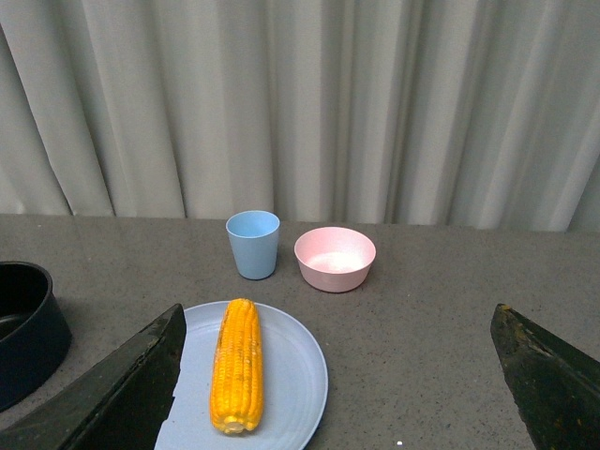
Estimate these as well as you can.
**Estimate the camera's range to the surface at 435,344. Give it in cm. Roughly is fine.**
Roughly 45 cm.

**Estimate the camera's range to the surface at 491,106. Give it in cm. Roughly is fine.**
Roughly 63 cm.

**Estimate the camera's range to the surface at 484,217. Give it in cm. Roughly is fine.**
Roughly 69 cm.

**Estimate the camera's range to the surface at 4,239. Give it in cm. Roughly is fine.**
Roughly 67 cm.

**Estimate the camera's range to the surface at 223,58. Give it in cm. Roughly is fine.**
Roughly 57 cm.

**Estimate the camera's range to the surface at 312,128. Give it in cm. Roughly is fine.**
Roughly 64 cm.

